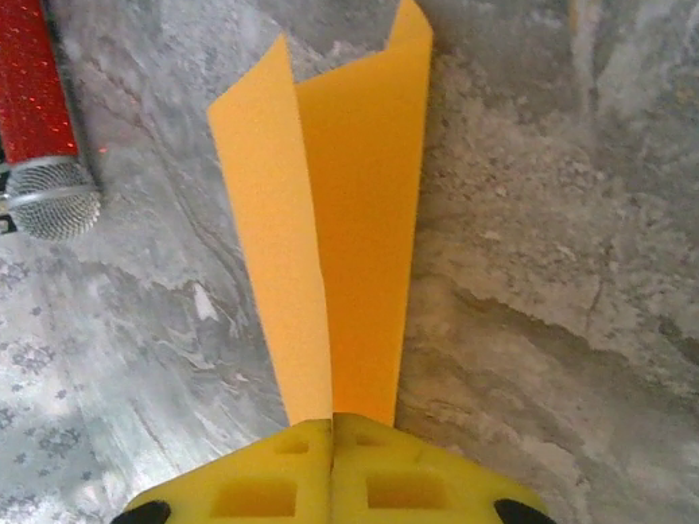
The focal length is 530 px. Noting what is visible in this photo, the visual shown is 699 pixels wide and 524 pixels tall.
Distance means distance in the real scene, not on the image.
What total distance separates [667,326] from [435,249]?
0.155ft

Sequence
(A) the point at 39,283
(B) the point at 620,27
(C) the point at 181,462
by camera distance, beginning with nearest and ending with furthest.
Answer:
1. (B) the point at 620,27
2. (C) the point at 181,462
3. (A) the point at 39,283

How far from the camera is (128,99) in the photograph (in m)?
0.240

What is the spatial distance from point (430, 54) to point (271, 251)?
7.8 cm

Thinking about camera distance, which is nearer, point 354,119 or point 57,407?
point 354,119

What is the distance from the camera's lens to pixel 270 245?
6.25 inches

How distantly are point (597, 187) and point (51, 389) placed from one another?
74.6cm

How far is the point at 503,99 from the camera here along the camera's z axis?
9.5 cm

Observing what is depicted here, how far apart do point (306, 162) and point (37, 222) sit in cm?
22.6

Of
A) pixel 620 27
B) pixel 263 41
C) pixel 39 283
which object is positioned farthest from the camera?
pixel 39 283

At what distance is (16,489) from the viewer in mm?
633

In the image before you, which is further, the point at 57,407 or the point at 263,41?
the point at 57,407

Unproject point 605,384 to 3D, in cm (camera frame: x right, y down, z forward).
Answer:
(4.5, 2.2, 9.6)

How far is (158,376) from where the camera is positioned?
0.329m

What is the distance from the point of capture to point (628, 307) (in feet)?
0.291

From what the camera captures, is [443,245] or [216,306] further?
[216,306]

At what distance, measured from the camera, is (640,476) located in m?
0.096

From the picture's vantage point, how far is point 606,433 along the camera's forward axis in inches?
3.87

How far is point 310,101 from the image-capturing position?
0.128 meters

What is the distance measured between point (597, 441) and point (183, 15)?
0.176 meters

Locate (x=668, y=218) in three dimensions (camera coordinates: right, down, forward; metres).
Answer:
(0.048, -0.007, 0.080)

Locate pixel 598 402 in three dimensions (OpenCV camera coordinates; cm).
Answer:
(4.5, 2.5, 9.8)

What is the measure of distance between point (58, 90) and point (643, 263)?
1.062 feet
